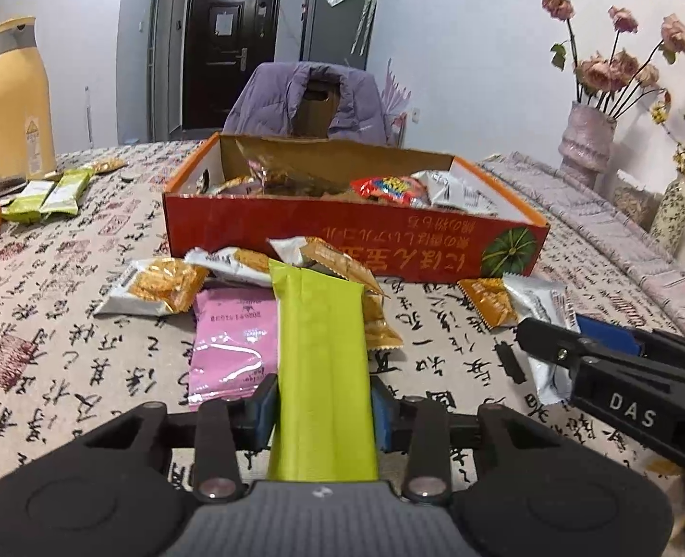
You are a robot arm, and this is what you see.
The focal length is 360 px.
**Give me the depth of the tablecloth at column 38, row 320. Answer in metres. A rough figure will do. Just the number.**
0.20

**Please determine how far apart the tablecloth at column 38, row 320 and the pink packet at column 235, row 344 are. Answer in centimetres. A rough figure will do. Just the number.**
17

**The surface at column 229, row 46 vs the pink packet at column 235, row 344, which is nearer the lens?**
pink packet at column 235, row 344

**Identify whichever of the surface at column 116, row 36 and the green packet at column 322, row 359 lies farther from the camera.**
surface at column 116, row 36

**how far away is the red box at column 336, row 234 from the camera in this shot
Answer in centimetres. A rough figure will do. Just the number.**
26

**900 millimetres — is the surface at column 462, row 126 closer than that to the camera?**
No.

